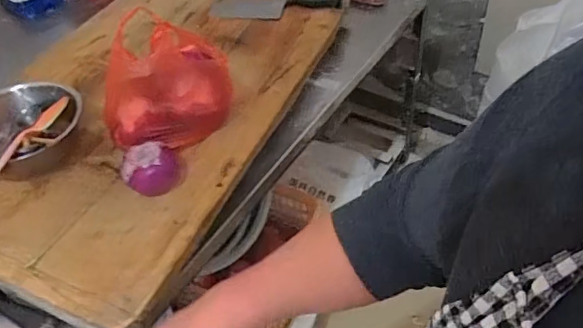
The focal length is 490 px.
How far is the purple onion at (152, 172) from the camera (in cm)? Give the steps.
Edges: (120, 169), (184, 169)
Actual span ≈ 10.1 cm
Span in pixels = 184 − 120 = 64 px
Distance from the camera = focal length × actual span ÷ span in pixels = 490 × 10.1 ÷ 64 = 77.3 cm
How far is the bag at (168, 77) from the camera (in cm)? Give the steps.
Edges: (139, 7), (139, 144)
Actual span ≈ 23.1 cm
Span in pixels = 144 − 7 = 137 px
Distance from the camera = focal length × actual span ÷ span in pixels = 490 × 23.1 ÷ 137 = 82.6 cm
